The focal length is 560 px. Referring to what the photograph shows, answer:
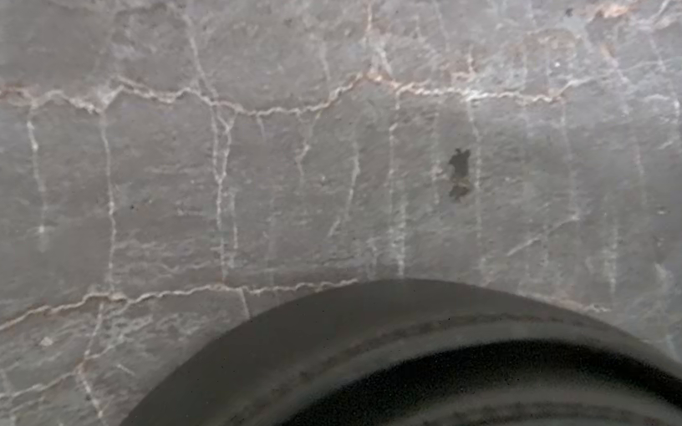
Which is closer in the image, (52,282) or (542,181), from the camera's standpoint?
(52,282)

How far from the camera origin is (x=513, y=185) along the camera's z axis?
0.373 ft

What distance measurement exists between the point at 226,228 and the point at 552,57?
0.068 metres

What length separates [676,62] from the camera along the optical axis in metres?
0.127

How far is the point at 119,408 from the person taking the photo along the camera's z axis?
86 millimetres

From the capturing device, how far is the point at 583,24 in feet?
0.391

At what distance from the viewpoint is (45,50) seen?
0.273 ft

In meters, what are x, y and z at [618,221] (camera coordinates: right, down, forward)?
(0.051, 0.002, 0.122)

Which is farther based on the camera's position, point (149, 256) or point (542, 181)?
point (542, 181)

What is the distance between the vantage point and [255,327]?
90 millimetres

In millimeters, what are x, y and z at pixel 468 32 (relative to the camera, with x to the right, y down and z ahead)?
(21, -30, 110)

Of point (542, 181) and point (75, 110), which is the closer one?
point (75, 110)

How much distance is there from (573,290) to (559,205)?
0.016 meters

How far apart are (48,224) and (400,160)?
61 millimetres

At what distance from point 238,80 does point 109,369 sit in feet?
0.164

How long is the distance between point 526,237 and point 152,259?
69mm

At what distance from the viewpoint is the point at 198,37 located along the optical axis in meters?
0.092

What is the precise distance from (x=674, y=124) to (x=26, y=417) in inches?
5.14

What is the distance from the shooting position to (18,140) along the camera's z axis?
0.081 m

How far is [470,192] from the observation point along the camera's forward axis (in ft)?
0.362

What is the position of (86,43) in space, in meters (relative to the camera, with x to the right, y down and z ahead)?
(-0.041, -0.025, 0.086)
